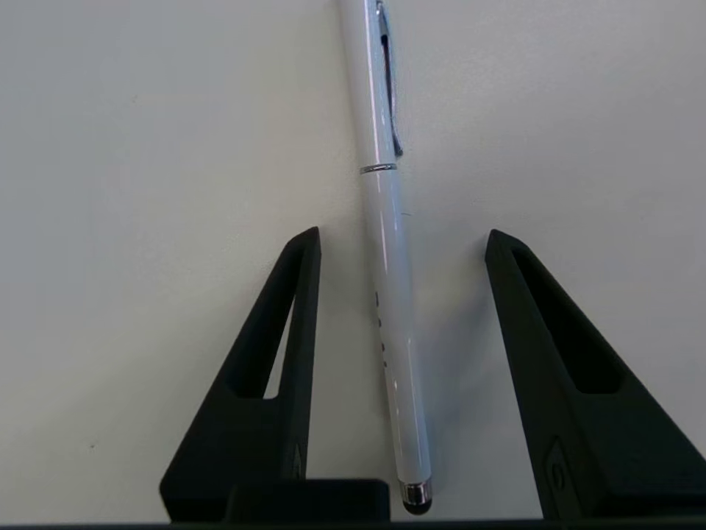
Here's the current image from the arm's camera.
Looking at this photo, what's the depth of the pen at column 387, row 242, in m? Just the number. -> 0.144
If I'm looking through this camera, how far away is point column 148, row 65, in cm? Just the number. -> 14.7
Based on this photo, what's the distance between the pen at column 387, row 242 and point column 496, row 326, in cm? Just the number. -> 4.6
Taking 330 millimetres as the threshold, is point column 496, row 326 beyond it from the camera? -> No
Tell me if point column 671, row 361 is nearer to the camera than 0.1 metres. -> No
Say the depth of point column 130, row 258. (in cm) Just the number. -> 15.5
